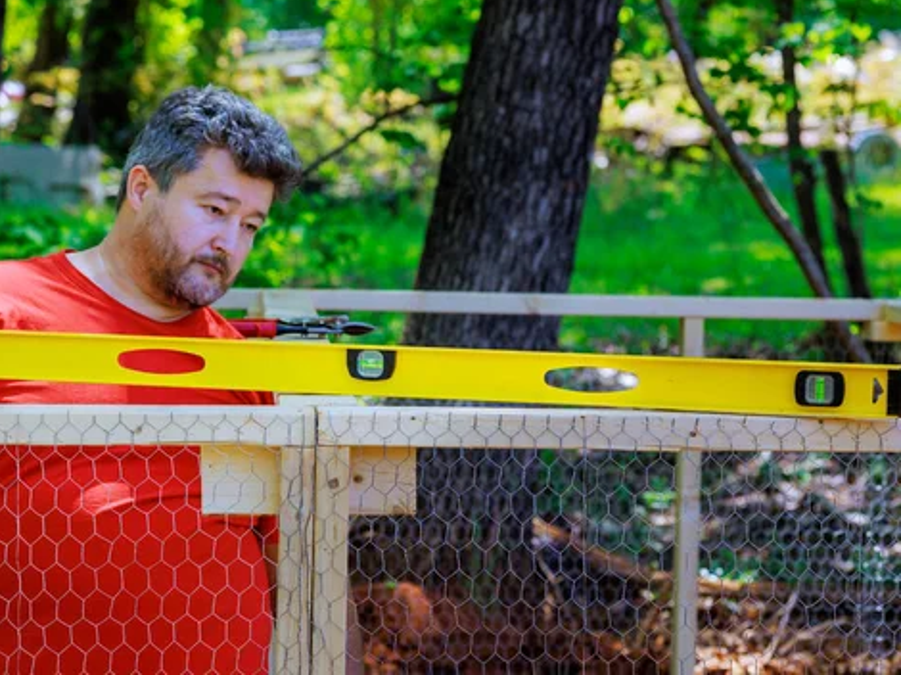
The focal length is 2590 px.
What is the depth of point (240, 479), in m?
4.01
